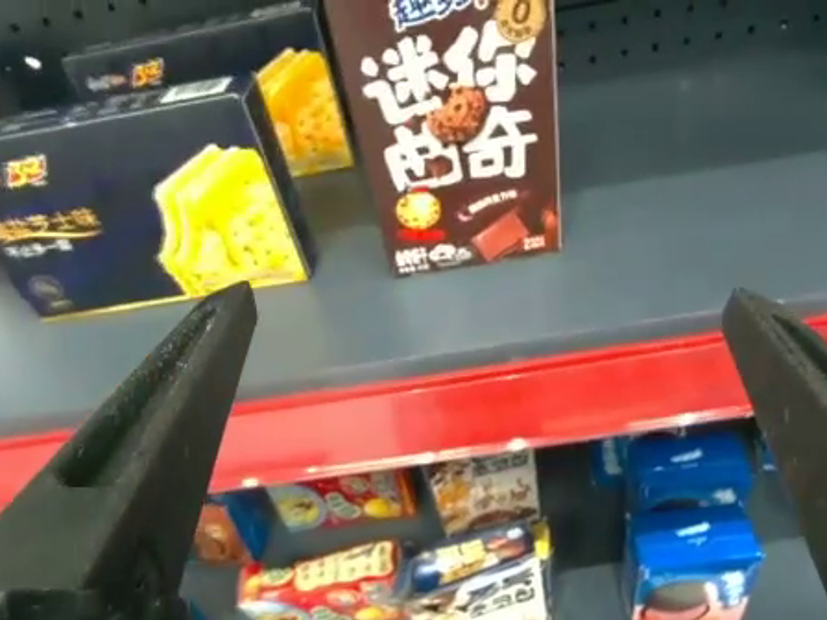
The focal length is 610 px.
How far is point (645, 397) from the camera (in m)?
0.27
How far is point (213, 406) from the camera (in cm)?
9.8
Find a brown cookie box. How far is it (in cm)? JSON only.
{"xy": [451, 128], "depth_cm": 26.2}
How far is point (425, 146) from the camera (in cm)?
26.7
